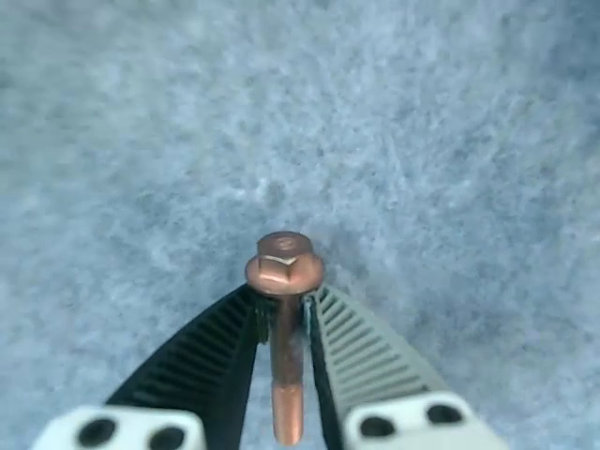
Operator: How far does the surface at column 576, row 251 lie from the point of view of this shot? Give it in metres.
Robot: 0.13 metres or so.
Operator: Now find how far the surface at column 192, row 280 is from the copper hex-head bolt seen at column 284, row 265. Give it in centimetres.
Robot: Around 4 centimetres, point to point.
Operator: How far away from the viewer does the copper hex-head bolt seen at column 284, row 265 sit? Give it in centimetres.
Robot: Looks like 11 centimetres.
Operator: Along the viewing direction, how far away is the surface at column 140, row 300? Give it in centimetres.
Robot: Somewhere near 15 centimetres.
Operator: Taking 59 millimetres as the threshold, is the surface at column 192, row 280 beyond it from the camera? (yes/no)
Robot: yes
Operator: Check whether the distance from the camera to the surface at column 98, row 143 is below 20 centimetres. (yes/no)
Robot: yes
